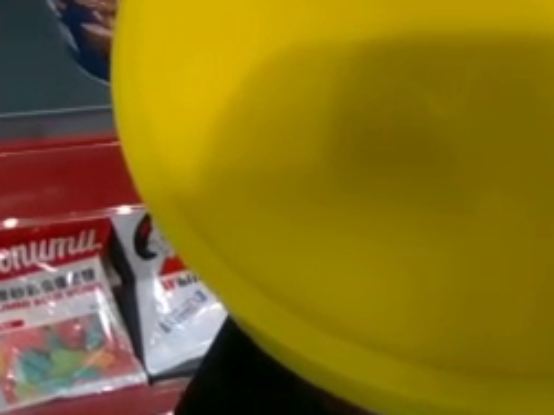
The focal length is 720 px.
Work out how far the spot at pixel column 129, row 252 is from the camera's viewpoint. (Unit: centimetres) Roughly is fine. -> 71 centimetres.
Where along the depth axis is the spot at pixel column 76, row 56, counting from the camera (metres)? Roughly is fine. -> 0.32 metres.
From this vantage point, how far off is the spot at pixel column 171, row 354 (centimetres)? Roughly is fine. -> 70 centimetres.
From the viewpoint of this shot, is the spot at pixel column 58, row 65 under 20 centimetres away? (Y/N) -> N.
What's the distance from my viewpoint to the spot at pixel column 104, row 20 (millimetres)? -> 288 millimetres.
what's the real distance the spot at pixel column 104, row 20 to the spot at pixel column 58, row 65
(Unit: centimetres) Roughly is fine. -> 5 centimetres.
